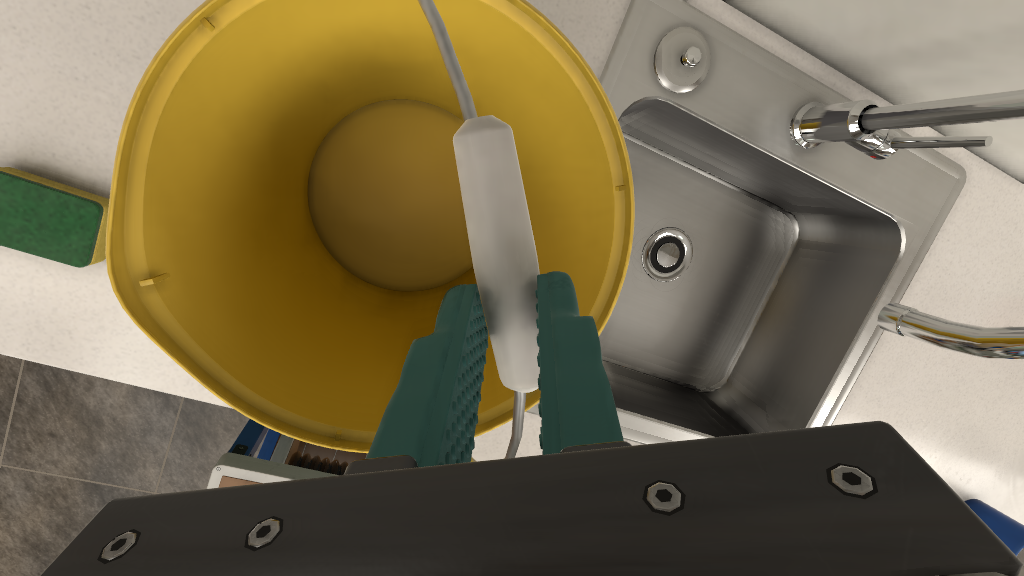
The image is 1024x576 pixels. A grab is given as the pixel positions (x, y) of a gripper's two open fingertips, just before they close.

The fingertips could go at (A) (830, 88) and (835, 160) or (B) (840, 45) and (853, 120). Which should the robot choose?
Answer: A

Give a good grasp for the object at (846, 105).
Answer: [[832, 156], [846, 87]]

